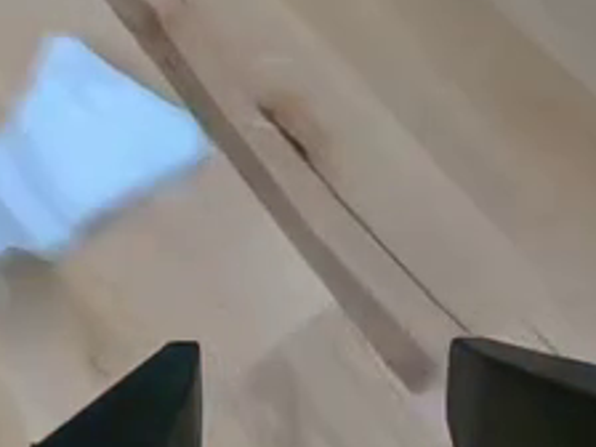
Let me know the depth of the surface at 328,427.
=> 21.9 cm.
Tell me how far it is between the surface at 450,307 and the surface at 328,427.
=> 4.4 cm.
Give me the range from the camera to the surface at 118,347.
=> 23.8 cm.
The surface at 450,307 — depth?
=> 22.4 cm.
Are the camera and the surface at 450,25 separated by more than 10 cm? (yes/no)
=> Yes.
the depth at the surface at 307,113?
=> 25.3 cm.
